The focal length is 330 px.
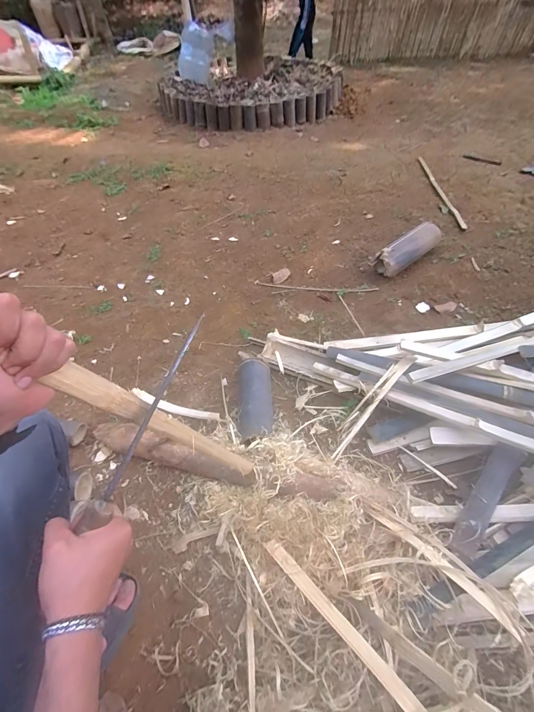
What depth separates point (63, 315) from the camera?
3.698 feet

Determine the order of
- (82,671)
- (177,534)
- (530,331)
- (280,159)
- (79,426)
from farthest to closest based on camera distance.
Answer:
1. (280,159)
2. (530,331)
3. (79,426)
4. (177,534)
5. (82,671)

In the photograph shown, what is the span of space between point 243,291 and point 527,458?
948mm

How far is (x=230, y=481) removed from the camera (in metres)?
0.729

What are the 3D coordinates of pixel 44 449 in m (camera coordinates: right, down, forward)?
(-0.273, 0.115, 0.405)

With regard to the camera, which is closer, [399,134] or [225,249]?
[225,249]

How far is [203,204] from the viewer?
64.23 inches

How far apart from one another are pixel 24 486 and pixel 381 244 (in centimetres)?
141.7

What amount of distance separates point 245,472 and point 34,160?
2.488 meters

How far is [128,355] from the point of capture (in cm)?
100.9

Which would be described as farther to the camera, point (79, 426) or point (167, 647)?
point (79, 426)

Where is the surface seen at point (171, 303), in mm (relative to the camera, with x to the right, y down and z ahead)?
(-337, -185, 1167)

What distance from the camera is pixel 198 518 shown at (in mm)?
692

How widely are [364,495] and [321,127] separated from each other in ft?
8.379

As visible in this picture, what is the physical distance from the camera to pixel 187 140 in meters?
2.307

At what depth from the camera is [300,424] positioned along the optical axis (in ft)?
2.805

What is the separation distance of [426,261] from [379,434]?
2.775 feet

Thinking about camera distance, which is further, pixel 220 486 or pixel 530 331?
pixel 530 331

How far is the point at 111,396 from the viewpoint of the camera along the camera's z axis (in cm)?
35.2

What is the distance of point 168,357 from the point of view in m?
1.003

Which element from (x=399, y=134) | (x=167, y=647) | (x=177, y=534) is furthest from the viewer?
(x=399, y=134)

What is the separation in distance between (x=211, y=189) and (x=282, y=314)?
0.968 m

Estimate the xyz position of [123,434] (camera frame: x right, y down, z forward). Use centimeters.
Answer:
(-33.6, 18.4, 77.3)
